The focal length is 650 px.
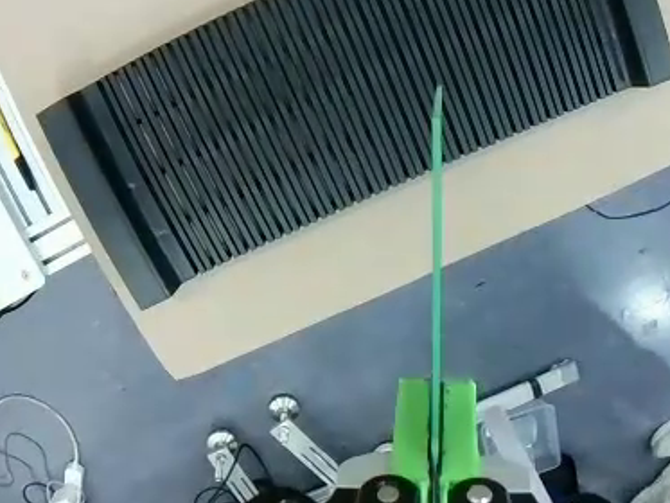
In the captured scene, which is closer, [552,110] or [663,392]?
[552,110]

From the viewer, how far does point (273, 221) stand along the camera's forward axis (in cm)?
51.4

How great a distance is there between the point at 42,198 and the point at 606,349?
1492mm

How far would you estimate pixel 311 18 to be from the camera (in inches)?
18.14

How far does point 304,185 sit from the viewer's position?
507 mm

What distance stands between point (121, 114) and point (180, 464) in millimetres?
1435

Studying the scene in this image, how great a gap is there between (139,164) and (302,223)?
0.140 metres

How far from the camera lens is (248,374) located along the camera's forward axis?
63.56 inches

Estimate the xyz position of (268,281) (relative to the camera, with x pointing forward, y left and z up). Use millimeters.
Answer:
(552, 58, -25)

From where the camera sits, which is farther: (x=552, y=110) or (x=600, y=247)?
(x=600, y=247)

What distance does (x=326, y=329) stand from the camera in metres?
1.580

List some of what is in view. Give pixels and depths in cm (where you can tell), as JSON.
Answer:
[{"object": "slotted rack", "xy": [372, 92], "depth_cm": 48.4}, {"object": "BCB", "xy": [437, 247]}]

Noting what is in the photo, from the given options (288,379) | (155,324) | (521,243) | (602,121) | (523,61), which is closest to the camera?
(523,61)

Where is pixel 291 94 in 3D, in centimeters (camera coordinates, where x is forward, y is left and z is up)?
(48.0, 3.4, 11.9)

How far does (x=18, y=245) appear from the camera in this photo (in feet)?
2.160

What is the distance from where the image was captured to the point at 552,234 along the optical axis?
1.521 meters

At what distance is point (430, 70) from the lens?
0.480m

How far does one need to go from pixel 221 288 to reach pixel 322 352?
107.7cm
